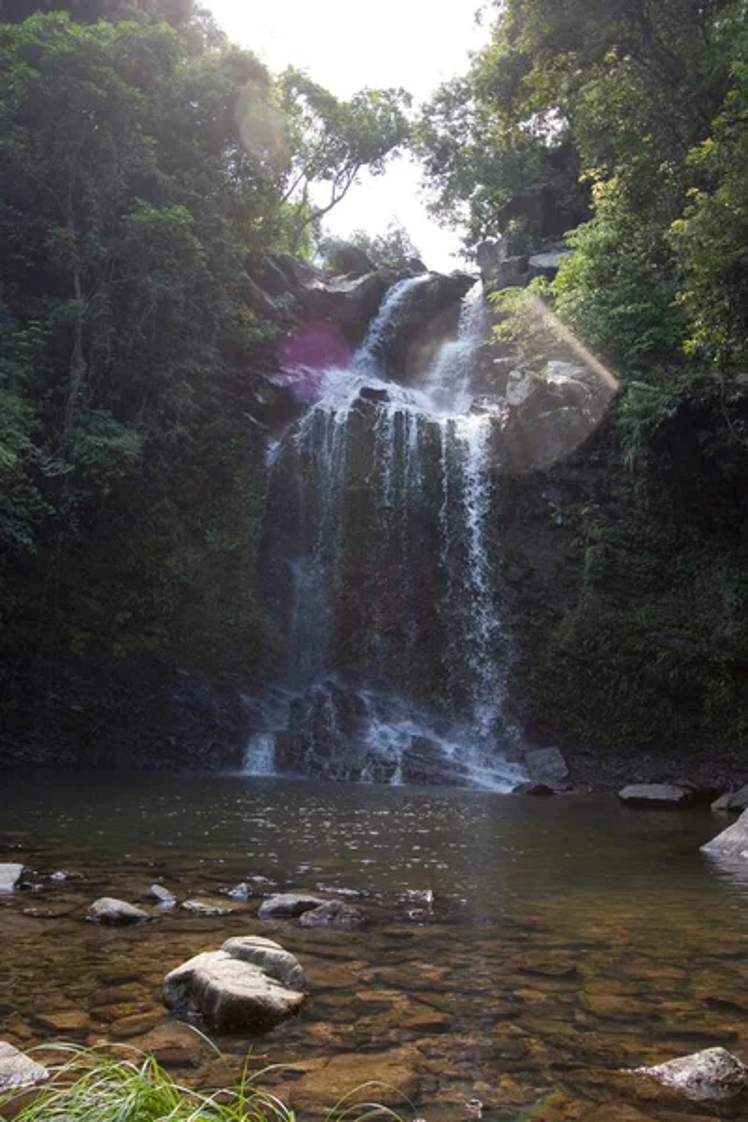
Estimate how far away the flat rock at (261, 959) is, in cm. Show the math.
Edge pixels: (225, 940), (304, 986)
Actual size ≈ 42.1 cm
Size in pixels = √((304 − 225)² + (986 − 940)²) = 91 px
Focal length ≈ 880 px
Depth = focal length × actual size / size in pixels = 880 × 42.1 / 91 = 407.1 cm
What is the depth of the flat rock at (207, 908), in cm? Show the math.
Edge pixels: (180, 904), (232, 914)
Actual size ≈ 33.2 cm
Size in pixels = √((232 − 180)² + (914 − 904)²) = 53 px
Depth = focal length × actual size / size in pixels = 880 × 33.2 / 53 = 551.2 cm
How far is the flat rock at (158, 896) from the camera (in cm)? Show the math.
Edge pixels: (147, 889), (176, 905)
Actual size ≈ 21.3 cm
Size in pixels = √((176 − 147)² + (905 − 889)²) = 33 px
Depth = focal length × actual size / size in pixels = 880 × 21.3 / 33 = 568.0 cm
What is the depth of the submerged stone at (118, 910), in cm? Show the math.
Edge pixels: (89, 907), (150, 918)
Actual size ≈ 36.3 cm
Size in pixels = √((150 − 89)² + (918 − 907)²) = 62 px
Depth = focal length × actual size / size in pixels = 880 × 36.3 / 62 = 515.2 cm
